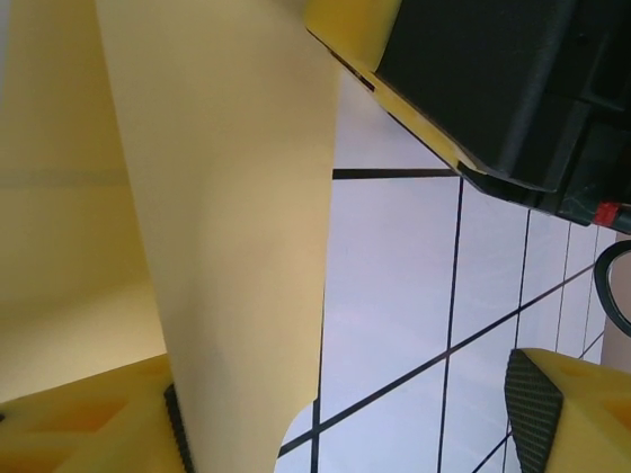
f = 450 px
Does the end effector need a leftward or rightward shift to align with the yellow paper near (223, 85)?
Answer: left
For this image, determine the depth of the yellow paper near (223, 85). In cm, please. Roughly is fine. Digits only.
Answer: 12
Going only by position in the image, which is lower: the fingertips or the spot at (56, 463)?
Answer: the spot at (56, 463)
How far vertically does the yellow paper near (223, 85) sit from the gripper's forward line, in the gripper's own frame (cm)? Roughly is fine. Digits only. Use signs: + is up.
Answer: 5
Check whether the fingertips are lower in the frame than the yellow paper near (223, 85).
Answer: yes
